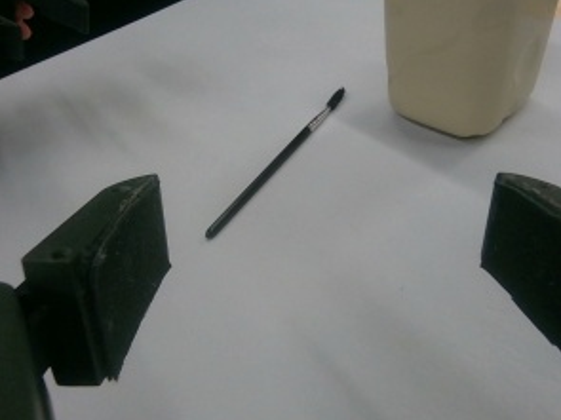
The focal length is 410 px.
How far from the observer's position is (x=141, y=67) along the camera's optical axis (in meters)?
0.465

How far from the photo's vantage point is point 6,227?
311 millimetres

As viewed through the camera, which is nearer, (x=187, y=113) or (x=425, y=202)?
(x=425, y=202)

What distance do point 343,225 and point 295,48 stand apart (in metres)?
0.247

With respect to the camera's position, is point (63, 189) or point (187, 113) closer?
point (63, 189)

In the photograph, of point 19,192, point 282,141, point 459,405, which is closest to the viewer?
point 459,405

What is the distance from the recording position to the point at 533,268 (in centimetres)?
8.3

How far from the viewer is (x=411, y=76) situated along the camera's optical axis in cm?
26.3

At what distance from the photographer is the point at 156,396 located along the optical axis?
19.3 centimetres

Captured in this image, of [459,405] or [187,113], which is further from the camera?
[187,113]

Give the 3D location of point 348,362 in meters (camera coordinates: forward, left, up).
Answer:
(0.183, -0.031, -0.068)

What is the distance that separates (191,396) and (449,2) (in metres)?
0.235

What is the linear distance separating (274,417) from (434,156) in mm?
182

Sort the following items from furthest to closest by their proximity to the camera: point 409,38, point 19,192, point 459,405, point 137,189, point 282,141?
1. point 19,192
2. point 282,141
3. point 409,38
4. point 459,405
5. point 137,189

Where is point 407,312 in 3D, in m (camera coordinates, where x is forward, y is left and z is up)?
(0.193, -0.060, -0.049)

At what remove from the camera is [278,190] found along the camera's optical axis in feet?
0.898

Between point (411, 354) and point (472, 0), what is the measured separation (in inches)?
6.96

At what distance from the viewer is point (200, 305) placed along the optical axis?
223mm

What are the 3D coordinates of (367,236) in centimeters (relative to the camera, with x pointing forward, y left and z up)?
(23.1, -4.9, -1.5)

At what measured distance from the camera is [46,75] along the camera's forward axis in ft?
1.664

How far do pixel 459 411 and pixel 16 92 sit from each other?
0.546 meters

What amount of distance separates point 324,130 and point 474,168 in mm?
111

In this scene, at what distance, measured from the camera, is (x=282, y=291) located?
8.57 inches
